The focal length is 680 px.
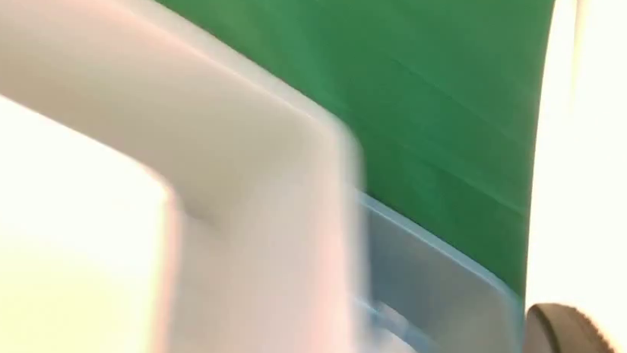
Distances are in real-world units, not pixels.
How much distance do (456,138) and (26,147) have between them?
11.64 inches

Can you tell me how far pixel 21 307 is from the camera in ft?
1.258

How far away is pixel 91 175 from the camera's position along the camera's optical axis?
43.2 cm

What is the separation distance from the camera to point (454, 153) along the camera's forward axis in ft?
1.724

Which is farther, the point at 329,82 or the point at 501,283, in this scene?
the point at 501,283

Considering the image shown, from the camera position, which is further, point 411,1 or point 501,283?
point 501,283

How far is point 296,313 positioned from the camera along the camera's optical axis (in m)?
0.423

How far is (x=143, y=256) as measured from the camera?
0.428 meters

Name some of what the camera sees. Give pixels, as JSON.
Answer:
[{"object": "plate", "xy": [619, 122]}]

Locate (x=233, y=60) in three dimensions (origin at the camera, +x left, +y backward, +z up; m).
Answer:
(0.053, -0.460, 0.077)

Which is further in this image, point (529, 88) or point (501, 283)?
point (501, 283)

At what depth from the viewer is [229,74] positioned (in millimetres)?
450

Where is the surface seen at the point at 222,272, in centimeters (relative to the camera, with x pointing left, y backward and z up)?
(6.8, -51.5, -7.2)

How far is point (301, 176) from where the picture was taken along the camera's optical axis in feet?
1.560

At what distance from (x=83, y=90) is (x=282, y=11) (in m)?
0.141

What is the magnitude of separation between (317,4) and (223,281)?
0.212 m

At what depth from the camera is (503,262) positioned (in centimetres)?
62.1

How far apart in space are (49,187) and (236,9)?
0.161 meters
